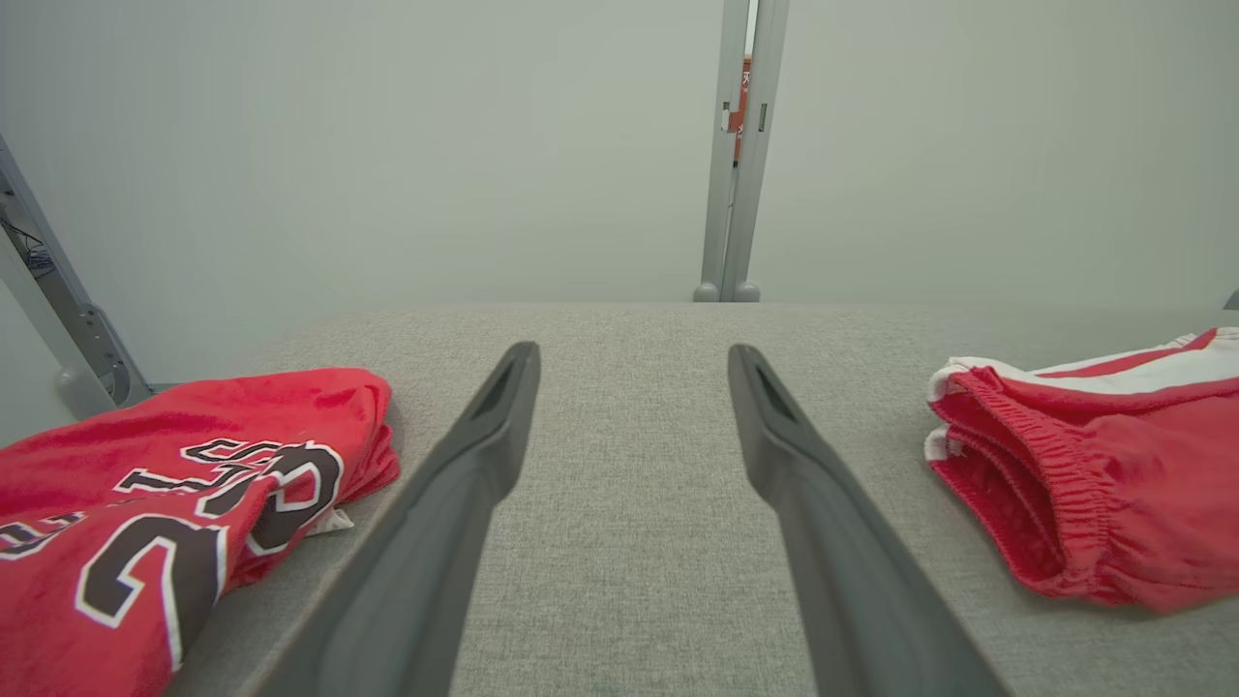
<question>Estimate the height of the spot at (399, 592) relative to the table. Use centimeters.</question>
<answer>13.3</answer>
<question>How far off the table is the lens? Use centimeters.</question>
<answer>19.1</answer>
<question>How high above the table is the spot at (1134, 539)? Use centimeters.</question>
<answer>4.2</answer>
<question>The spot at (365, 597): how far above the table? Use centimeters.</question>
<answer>13.5</answer>
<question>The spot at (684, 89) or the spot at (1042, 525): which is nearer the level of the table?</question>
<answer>spot at (1042, 525)</answer>
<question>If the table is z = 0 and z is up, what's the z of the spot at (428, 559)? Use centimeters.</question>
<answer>13.2</answer>
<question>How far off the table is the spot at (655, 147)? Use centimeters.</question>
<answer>6.9</answer>
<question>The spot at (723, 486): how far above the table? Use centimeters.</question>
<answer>0.0</answer>
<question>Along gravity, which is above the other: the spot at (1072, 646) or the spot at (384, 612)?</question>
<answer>spot at (384, 612)</answer>
